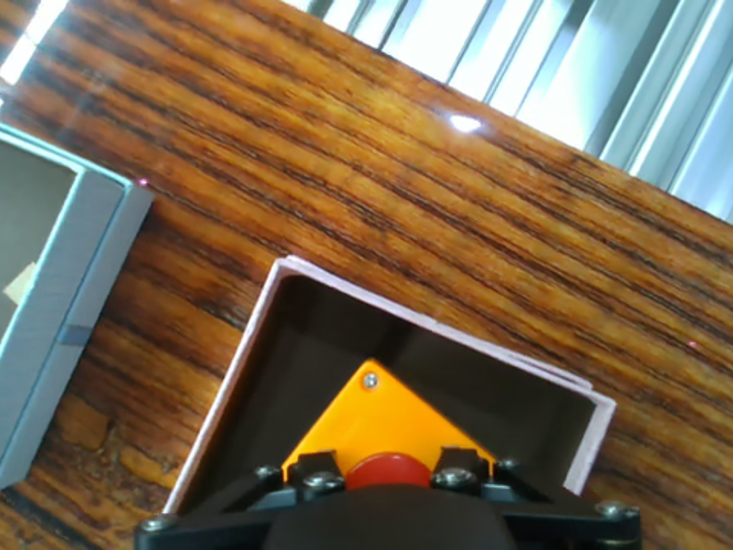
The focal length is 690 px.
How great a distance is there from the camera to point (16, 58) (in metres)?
0.37

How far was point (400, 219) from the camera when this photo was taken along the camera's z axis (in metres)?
0.35

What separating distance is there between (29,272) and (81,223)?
0.06 metres

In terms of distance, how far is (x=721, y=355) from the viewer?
0.34m

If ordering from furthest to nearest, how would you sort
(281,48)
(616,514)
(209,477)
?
(281,48)
(209,477)
(616,514)

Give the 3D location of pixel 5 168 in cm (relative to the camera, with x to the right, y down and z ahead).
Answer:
(-18.1, -5.3, 35.7)

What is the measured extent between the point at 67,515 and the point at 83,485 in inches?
0.65

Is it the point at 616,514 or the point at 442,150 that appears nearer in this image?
the point at 616,514

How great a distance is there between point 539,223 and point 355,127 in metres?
0.11

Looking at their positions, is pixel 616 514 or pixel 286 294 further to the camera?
pixel 286 294

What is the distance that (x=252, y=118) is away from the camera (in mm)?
360

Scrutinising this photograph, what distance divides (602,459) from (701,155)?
0.16 metres

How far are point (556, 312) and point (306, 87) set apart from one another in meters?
0.17

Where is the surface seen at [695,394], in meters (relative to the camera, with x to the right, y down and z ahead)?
(0.165, 0.060, 0.341)

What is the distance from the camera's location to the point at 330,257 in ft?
1.16

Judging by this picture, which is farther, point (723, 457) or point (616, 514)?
point (723, 457)

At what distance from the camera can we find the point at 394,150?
35.5 centimetres

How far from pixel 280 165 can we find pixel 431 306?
4.18 inches

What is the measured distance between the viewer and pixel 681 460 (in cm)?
33.9

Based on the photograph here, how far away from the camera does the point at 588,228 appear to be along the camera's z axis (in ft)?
1.14

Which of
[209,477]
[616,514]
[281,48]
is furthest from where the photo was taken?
[281,48]

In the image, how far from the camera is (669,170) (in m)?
0.35

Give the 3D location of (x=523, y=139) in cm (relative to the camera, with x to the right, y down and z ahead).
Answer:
(8.1, -7.0, 35.3)
